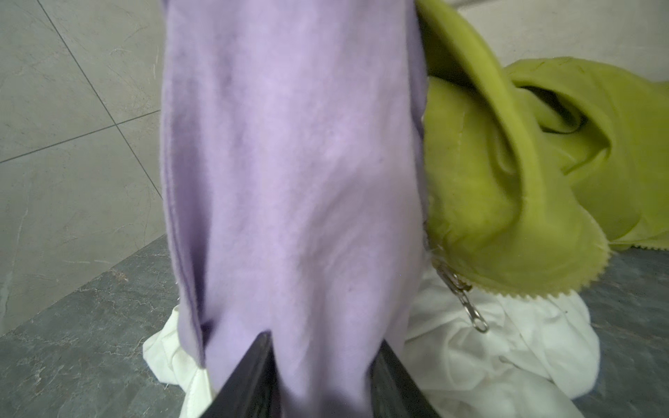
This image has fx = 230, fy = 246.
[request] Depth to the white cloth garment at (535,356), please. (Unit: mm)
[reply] 157 millimeters
